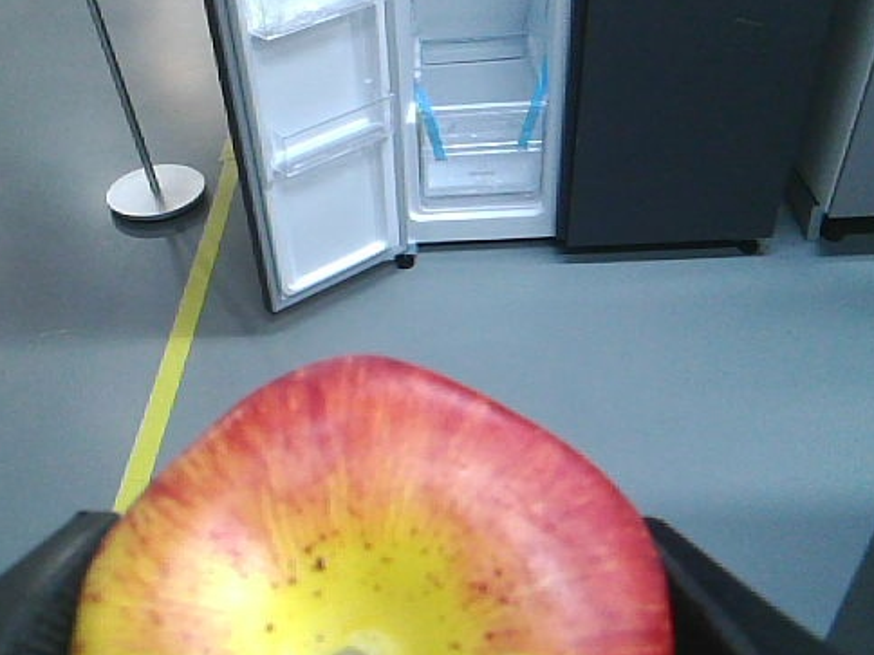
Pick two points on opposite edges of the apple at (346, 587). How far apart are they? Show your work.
Physical size ≈ 6.2 cm
Edge pixels: (83, 587), (667, 587)
Size in the image = 667 − 83 = 584 px
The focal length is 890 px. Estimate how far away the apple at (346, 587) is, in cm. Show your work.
Distance = focal length × physical size / size in the image = 890 × 6.2 / 584 = 9.4 cm
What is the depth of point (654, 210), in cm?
203.4
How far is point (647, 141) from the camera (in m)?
1.93
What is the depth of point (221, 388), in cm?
188.8
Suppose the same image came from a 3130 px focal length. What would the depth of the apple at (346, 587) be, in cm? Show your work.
Distance = focal length × physical size / size in the image = 3130 × 6.2 / 584 = 33.2 cm
